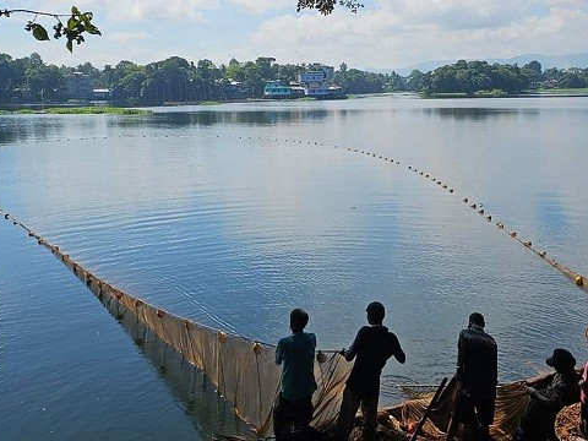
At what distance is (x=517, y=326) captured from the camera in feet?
64.3

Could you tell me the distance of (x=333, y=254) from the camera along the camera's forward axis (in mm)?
27263

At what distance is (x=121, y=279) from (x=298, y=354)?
17.3 m

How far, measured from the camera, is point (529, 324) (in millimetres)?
19801

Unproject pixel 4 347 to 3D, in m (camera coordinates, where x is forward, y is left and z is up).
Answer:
(18.81, 7.92, -3.47)

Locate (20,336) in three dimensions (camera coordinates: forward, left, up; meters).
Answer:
(19.61, 7.81, -3.30)

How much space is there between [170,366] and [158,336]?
133 centimetres

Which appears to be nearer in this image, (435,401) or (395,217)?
(435,401)

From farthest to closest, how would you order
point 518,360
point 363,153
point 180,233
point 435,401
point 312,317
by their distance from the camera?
point 363,153
point 180,233
point 312,317
point 518,360
point 435,401

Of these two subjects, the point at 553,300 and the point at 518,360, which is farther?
the point at 553,300

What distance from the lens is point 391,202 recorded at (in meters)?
37.9

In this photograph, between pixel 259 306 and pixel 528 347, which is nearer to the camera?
pixel 528 347

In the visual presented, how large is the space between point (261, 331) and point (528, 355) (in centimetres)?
729

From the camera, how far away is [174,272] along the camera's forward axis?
25.6 meters

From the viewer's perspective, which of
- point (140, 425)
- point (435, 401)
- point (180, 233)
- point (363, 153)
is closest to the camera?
point (435, 401)

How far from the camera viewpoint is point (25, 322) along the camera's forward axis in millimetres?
20702

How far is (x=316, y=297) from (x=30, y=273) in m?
11.1

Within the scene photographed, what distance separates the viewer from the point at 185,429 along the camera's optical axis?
1441cm

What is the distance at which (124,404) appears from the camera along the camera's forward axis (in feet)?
50.8

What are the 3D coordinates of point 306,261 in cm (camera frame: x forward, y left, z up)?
(2634, -49, -157)

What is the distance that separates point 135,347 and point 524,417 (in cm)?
1187

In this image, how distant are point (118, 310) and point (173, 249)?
8.25 m

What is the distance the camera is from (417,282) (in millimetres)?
23696
